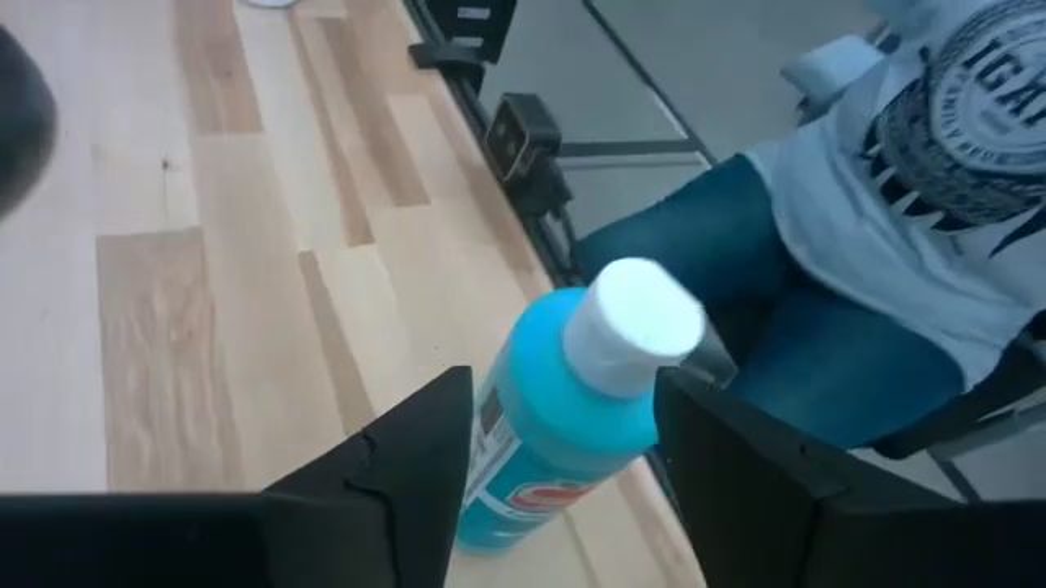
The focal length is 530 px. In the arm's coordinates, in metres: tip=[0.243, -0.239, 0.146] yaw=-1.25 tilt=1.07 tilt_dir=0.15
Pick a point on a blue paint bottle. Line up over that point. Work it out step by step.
Blue paint bottle: pixel (564, 425)
Where the gripper would land: (535, 446)
Gap right in the image ≈ 0.007 m
Gap up in the image ≈ 0.004 m
Image right, in the arm's axes = (cos(yaw), sin(yaw)) = (cos(-1.25), sin(-1.25)) = (0.315, -0.949)
Image up, in the arm's axes = (-sin(yaw), cos(yaw)) = (0.949, 0.315)
Move = gap right · image right + gap up · image up = 0.007 · (0.315, -0.949) + 0.004 · (0.949, 0.315) = (0.006, -0.005) m
Target = tip + move = (0.243, -0.239) + (0.006, -0.005) = (0.249, -0.244) m
Distance to move = √(0.006² + (-0.005)²) = 0.008 m
Lined up before the move (within 0.02 m)? 0.008 < 0.02, so yes
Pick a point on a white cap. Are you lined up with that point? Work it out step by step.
White cap: pixel (633, 332)
Where the gripper would land: (535, 446)
Gap right in the image ≈ 0.013 m
Gap up in the image ≈ 0.013 m
Image right, in the arm's axes = (cos(yaw), sin(yaw)) = (cos(-1.25), sin(-1.25)) = (0.315, -0.949)
Image up, in the arm's axes = (-sin(yaw), cos(yaw)) = (0.949, 0.315)
Move = gap right · image right + gap up · image up = 0.013 · (0.315, -0.949) + 0.013 · (0.949, 0.315) = (0.016, -0.008) m
Target = tip + move = (0.243, -0.239) + (0.016, -0.008) = (0.259, -0.247) m
Distance to move = √(0.016² + (-0.008)²) = 0.018 m
Lined up (within 0.02 m)? 0.018 < 0.02, so yes
